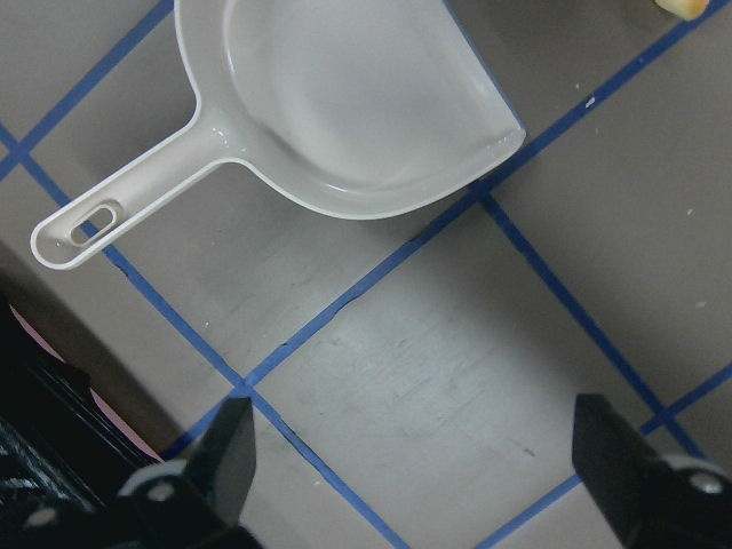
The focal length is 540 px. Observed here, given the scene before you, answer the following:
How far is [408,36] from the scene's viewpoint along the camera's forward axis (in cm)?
36.1

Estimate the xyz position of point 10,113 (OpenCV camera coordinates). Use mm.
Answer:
(-260, -114, 380)

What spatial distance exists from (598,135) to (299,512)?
1.241ft

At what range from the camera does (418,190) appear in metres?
0.380

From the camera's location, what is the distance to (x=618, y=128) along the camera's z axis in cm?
37.7

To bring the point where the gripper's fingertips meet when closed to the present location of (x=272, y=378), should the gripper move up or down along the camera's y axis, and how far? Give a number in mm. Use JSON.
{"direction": "down", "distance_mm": 44}

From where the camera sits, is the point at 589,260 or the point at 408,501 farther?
the point at 408,501

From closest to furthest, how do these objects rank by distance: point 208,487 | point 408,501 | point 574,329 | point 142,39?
point 208,487 → point 142,39 → point 574,329 → point 408,501

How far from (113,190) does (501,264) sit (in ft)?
0.869

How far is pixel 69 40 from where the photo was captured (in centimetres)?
36.9

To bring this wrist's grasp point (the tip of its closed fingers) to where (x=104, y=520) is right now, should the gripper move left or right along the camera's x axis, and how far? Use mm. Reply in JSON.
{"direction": "left", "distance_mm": 60}

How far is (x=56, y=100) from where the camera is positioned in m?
0.378

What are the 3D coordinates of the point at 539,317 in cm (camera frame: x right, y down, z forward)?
(12.5, 3.4, 40.8)

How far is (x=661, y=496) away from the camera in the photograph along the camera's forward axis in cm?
9.6

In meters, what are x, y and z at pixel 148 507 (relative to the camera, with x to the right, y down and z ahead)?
(-0.039, 0.040, 0.092)

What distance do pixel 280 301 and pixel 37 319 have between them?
0.625 feet

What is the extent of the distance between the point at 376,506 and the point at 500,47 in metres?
0.368

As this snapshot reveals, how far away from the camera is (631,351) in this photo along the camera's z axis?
0.413 metres

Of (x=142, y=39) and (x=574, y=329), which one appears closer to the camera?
(x=142, y=39)

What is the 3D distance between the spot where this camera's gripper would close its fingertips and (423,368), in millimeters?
263

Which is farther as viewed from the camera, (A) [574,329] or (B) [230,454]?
(A) [574,329]

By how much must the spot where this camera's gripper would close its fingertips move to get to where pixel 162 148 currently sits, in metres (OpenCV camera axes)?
(-0.133, -0.110, 0.148)

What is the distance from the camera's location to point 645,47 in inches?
14.40

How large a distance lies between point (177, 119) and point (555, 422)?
36.8 cm

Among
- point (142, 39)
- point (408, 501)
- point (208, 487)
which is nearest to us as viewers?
point (208, 487)

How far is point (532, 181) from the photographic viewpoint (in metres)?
0.386

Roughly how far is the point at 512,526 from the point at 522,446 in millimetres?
75
